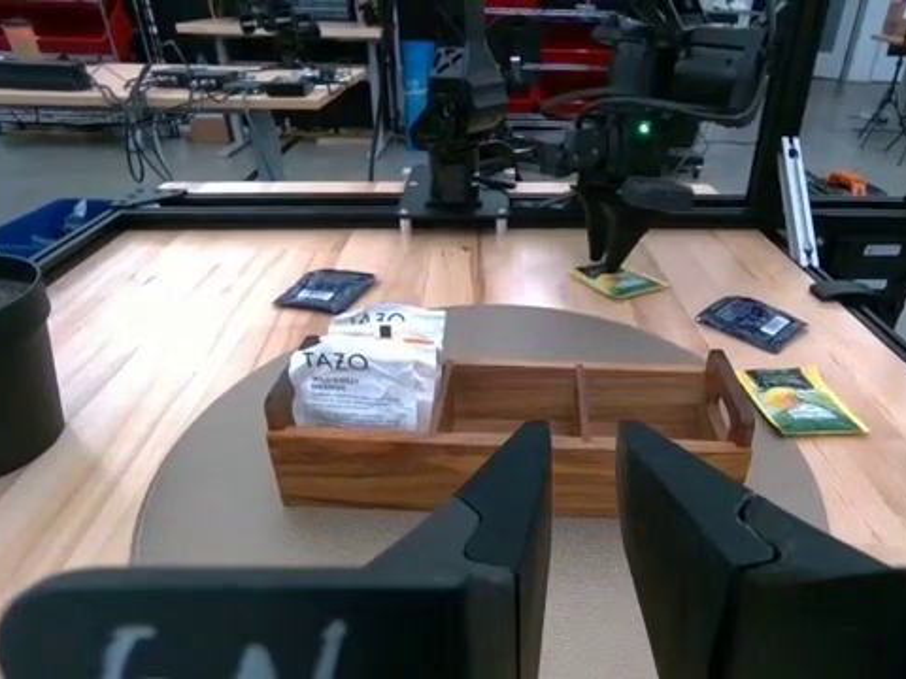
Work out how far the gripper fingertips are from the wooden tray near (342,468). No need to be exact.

9 inches.

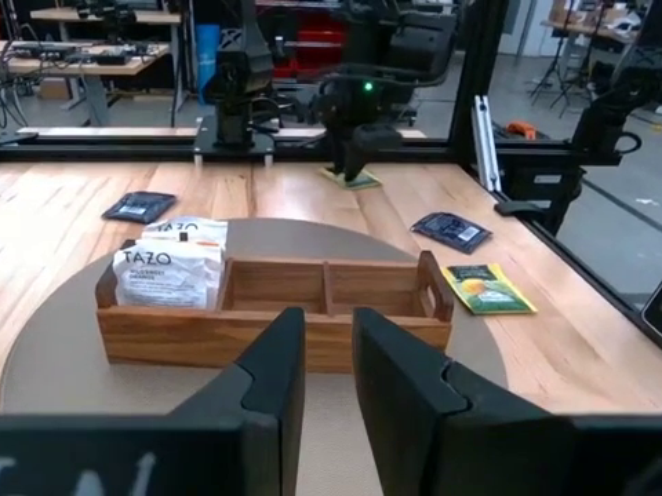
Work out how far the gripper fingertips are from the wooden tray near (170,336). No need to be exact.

9 inches.

